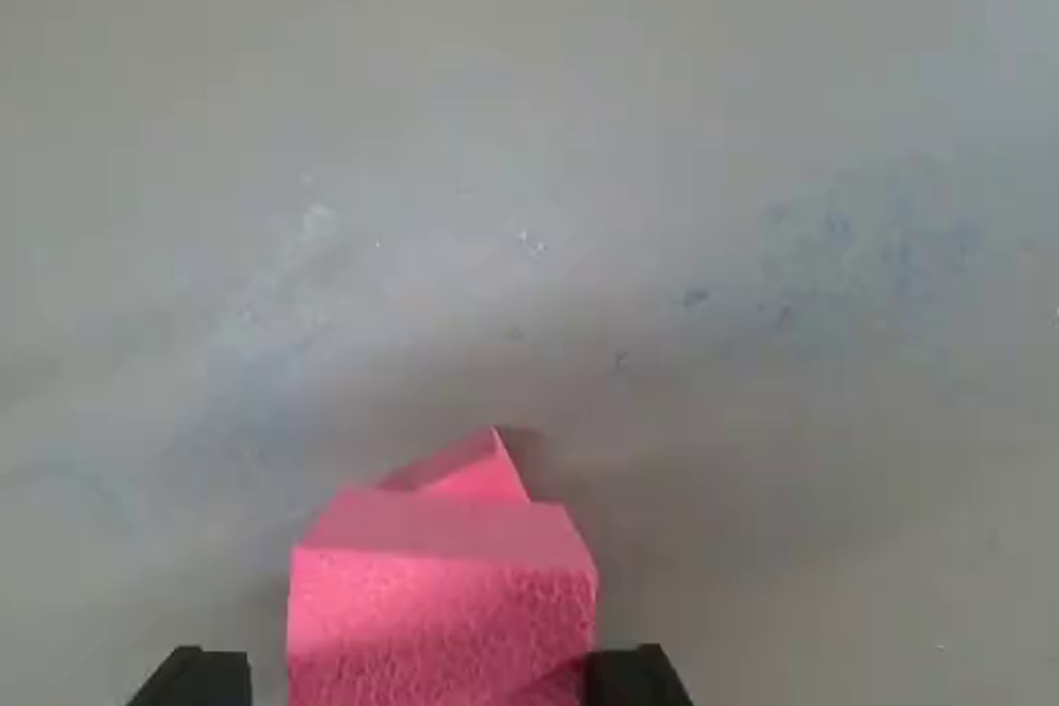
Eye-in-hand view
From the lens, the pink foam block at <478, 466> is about 9 inches away.
